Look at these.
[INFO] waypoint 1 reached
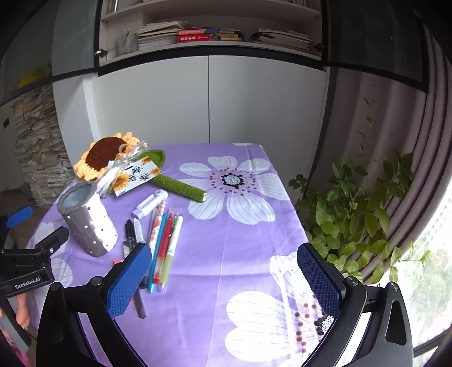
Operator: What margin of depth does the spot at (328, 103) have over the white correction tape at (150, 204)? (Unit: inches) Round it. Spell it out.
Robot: Fourteen inches
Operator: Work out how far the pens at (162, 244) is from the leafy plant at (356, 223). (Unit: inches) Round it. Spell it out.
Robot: Twenty-two inches
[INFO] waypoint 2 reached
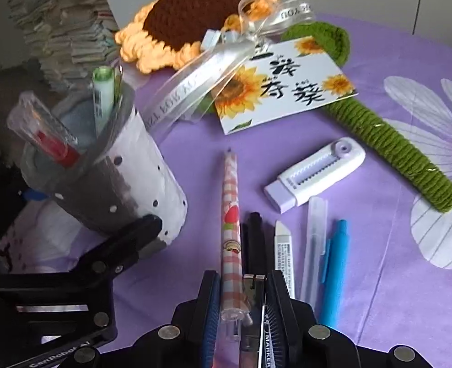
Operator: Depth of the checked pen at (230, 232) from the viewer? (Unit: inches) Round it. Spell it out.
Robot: Six inches
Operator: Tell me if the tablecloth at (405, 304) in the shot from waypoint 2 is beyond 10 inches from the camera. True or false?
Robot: False
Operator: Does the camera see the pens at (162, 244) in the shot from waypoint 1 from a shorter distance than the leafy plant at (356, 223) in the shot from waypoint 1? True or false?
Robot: True
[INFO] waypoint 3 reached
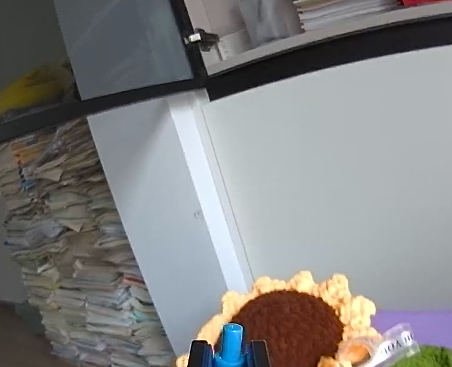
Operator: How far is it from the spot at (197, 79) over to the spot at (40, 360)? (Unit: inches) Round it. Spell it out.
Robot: Sixty-two inches
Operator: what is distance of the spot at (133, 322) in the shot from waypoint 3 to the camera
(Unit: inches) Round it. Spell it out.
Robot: Forty-three inches
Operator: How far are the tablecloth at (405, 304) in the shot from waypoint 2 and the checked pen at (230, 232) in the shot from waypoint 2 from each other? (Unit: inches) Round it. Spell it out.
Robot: Five inches
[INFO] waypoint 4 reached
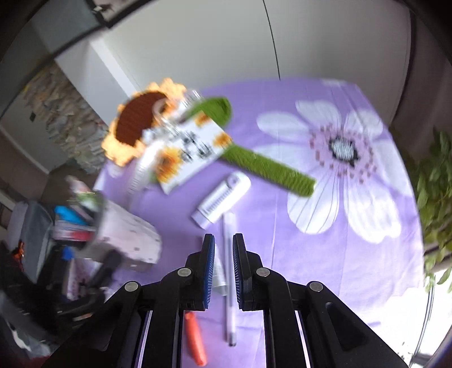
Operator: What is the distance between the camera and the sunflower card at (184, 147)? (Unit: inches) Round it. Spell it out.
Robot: Nine inches
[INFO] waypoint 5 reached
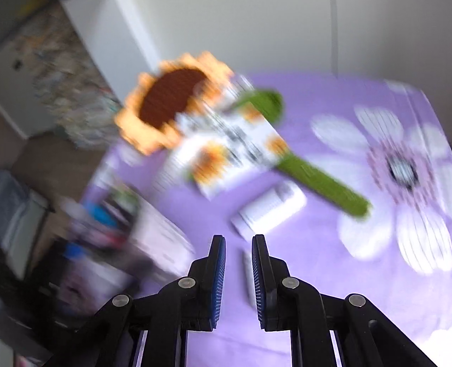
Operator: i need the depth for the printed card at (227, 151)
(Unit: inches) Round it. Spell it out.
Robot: Ten inches
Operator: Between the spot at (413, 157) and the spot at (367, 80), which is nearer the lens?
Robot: The spot at (413, 157)
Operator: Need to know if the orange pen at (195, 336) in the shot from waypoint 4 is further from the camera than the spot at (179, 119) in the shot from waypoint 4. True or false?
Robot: False
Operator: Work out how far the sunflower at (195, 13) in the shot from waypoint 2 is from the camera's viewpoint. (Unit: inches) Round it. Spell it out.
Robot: Ten inches
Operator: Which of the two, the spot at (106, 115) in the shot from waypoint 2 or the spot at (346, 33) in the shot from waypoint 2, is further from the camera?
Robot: The spot at (346, 33) in the shot from waypoint 2
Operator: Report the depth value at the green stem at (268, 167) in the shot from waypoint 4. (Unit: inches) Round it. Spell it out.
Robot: Seven inches
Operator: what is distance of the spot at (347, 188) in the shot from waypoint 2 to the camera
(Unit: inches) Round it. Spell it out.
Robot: Seven inches
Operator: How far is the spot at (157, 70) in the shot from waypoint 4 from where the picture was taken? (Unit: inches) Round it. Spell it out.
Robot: Nineteen inches
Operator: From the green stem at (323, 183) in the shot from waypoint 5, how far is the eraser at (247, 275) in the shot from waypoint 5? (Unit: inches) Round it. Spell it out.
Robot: Five inches
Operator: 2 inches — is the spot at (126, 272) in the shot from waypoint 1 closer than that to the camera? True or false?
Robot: False
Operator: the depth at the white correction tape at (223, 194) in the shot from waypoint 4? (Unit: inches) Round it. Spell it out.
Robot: Eight inches
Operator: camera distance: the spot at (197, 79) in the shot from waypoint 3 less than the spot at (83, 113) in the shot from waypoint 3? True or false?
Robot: False
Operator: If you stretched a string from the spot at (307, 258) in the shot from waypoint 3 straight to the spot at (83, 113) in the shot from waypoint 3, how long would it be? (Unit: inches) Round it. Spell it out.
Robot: Eighteen inches
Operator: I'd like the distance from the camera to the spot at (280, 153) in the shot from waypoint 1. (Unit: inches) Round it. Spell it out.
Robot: Thirty-two inches
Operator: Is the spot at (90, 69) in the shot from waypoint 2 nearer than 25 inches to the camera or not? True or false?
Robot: False
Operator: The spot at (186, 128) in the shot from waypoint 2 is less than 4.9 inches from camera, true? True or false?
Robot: False
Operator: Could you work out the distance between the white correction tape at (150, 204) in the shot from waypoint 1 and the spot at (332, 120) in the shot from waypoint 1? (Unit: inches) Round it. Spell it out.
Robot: Thirty-three inches
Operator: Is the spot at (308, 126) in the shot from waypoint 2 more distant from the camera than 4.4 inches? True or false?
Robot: True
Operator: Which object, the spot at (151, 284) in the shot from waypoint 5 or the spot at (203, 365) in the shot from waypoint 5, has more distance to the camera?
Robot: The spot at (151, 284) in the shot from waypoint 5
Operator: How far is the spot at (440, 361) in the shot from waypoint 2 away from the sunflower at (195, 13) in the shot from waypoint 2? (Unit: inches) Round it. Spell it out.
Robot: Fourteen inches
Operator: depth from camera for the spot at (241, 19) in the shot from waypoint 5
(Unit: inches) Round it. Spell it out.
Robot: Eighteen inches
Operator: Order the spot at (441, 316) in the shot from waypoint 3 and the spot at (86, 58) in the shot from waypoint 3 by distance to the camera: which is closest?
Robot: The spot at (441, 316) in the shot from waypoint 3
